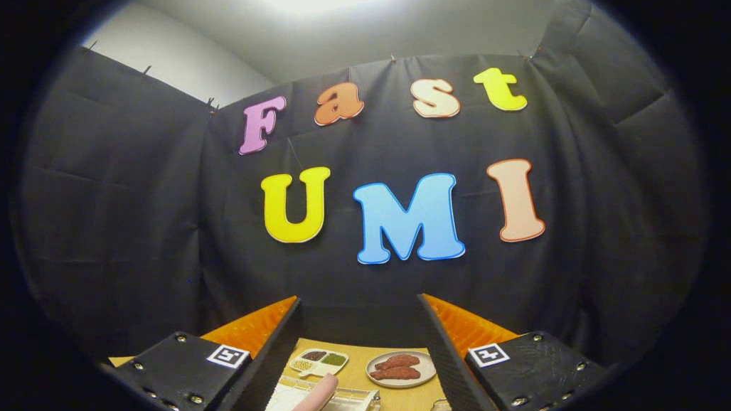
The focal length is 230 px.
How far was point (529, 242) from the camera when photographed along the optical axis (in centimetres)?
62.6

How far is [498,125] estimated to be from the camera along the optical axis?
73.2 cm

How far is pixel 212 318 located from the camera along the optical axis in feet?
2.879

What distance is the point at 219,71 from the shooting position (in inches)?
56.15

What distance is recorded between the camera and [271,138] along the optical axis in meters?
0.996

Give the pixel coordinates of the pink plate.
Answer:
(308, 404)

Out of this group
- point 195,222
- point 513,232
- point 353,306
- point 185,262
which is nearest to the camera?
point 513,232

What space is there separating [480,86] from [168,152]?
148.5cm

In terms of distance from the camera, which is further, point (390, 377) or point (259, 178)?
point (259, 178)

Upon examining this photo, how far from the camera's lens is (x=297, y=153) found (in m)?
0.933

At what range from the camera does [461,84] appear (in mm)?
804

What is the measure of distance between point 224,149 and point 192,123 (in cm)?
29.7

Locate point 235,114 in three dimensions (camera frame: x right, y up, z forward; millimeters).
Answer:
(-763, 620, 1124)

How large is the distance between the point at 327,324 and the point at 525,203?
0.852 metres

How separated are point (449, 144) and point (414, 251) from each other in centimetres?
44.3

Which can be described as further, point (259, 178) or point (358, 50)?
point (358, 50)

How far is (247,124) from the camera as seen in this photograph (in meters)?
1.061

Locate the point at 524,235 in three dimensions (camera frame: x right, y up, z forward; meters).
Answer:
(0.525, -0.111, 0.637)
